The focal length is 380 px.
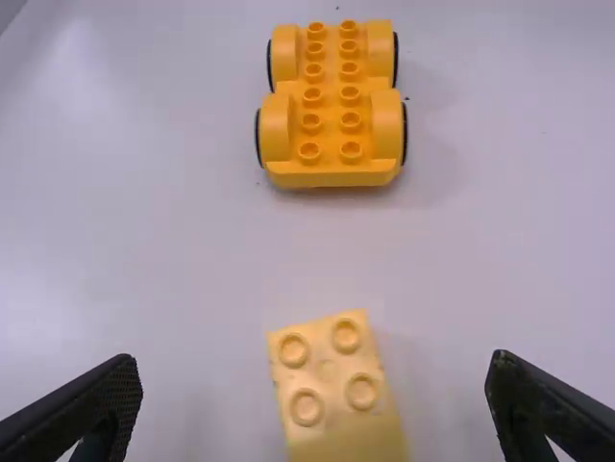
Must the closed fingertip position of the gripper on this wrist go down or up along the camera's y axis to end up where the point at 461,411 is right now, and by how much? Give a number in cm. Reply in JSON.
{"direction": "down", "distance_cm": 2.1}

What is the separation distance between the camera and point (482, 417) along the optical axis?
118mm

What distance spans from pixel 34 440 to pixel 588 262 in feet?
0.558

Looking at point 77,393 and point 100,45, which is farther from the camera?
point 100,45

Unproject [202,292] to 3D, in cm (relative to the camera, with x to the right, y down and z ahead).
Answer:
(-4.2, 2.2, 14.8)

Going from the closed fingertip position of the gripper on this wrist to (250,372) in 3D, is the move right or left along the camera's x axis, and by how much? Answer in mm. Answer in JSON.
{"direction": "left", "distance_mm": 21}

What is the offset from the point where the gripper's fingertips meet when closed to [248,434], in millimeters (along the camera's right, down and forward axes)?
(-20, 30, 27)

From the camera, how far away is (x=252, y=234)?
0.520 feet

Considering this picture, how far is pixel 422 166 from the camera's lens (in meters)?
0.168

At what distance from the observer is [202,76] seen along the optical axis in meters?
0.213

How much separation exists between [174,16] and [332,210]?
187 millimetres

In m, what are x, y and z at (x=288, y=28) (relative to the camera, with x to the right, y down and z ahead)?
(-0.009, -0.098, 0.177)

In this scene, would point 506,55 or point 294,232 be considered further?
point 506,55

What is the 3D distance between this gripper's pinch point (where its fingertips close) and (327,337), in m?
0.019

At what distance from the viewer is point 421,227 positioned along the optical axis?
0.502ft

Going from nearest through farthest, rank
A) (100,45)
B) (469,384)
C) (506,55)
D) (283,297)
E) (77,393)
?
(77,393)
(469,384)
(283,297)
(506,55)
(100,45)

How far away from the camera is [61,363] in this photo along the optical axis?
13.9 centimetres

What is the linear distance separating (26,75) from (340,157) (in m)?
0.214

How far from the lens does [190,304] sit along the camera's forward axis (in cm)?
14.6

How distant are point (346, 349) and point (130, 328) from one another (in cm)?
8.6

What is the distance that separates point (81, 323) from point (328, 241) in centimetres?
10.2

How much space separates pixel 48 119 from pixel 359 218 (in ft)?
0.598

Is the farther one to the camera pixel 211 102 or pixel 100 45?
pixel 100 45

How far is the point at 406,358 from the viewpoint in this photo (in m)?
0.129

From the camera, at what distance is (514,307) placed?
0.134 m

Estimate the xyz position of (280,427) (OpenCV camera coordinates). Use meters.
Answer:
(-0.009, 0.062, 0.122)

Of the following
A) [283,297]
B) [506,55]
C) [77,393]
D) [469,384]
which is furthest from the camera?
[506,55]
